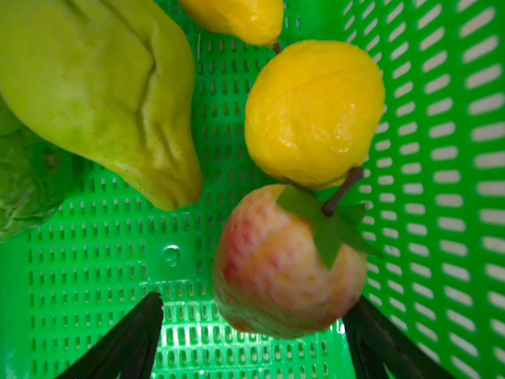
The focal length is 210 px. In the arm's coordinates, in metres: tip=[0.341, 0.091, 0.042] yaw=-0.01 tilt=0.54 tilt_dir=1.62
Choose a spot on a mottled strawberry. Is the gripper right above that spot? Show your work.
Mottled strawberry: at (284, 262)
Where the gripper would land: (249, 301)
Offset right in the image ~ 0.013 m
Offset up in the image ~ 0.023 m
Image right, in the arm's axes = (cos(yaw), sin(yaw)) = (cos(-0.01), sin(-0.01)) = (1.000, -0.010)
Image up, in the arm's axes = (-sin(yaw), cos(yaw)) = (0.010, 1.000)
Move = offset right * image right + offset up * image up = 0.013 * (1.000, -0.010) + 0.023 * (0.010, 1.000) = (0.013, 0.023) m
Target = tip + move = (0.341, 0.091) + (0.013, 0.023) = (0.354, 0.114) m
Length of the move = sqrt(0.013**2 + 0.023**2) = 0.026 m
Lined up (within 0.02 m)? 0.026 >= 0.02, so no
